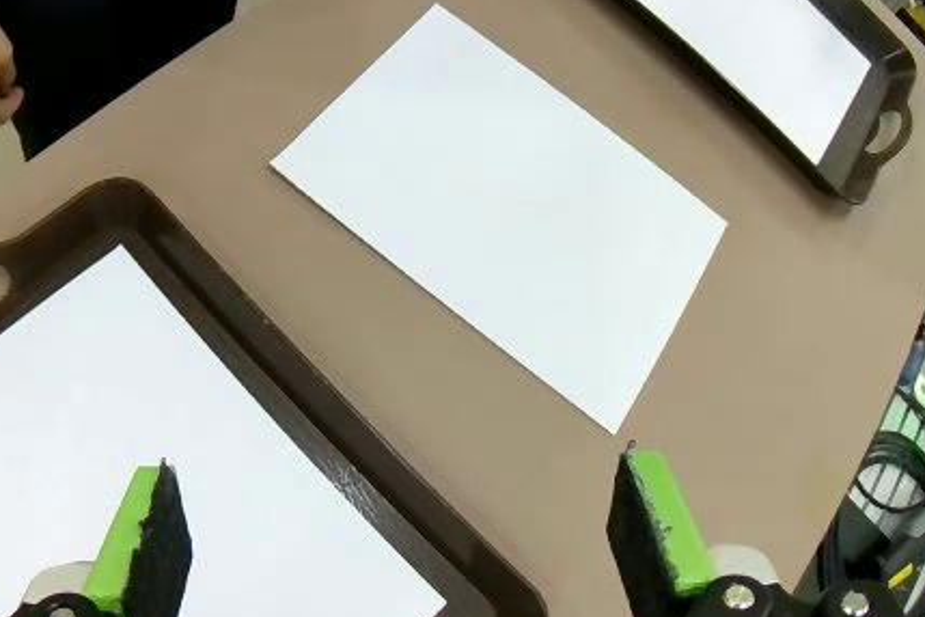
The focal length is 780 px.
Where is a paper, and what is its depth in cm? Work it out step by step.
Pixel: (473, 175)
Opposite edges: (355, 82), (672, 331)
Size in pixels = √((672 - 355)² + (331 - 82)²) = 403 px
Real size ≈ 29.6 cm
Distance from the camera = focal length × real size / size in pixels = 780 × 29.6 / 403 = 57.3 cm
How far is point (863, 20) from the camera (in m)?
0.714
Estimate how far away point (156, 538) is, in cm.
12.6
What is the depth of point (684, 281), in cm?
55.8
